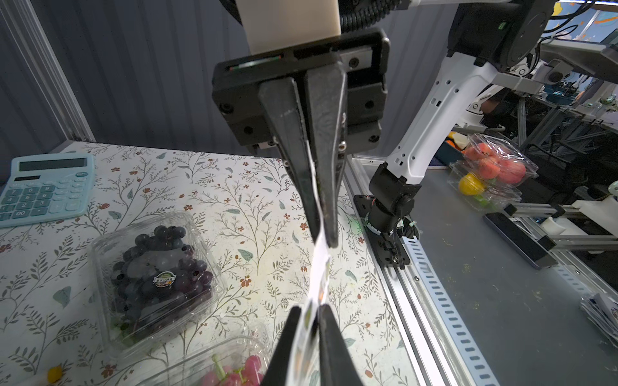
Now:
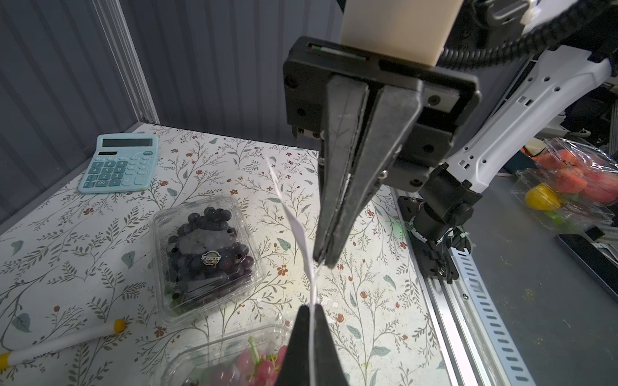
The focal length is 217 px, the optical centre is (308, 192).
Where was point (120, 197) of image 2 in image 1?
[47, 227]
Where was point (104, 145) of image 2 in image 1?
[22, 169]
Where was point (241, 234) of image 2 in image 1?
[198, 250]
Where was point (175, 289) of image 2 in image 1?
[123, 319]
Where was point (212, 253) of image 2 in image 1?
[165, 274]
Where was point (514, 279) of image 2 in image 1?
[455, 257]
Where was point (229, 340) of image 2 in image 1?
[191, 362]
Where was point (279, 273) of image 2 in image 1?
[242, 285]
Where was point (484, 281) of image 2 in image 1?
[431, 262]
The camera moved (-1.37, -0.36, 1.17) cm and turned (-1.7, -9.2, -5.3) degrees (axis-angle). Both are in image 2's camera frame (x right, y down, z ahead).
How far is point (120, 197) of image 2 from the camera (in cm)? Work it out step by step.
In image 1: (47, 227)
Lens distortion: small
With the camera's turn undone = (47, 227) rotated by (1.7, 9.2, 5.3) degrees = (118, 197)
Disparity in x = 118 - 120 = -2 px, too small to triangulate
Depth ~ 43.2 cm
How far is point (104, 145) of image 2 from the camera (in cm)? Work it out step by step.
In image 1: (22, 169)
Lens distortion: small
With the camera's turn undone = (22, 169) rotated by (1.7, 9.2, 5.3) degrees = (103, 146)
Disparity in x = 103 - 104 = -1 px, too small to triangulate
Depth ~ 48.3 cm
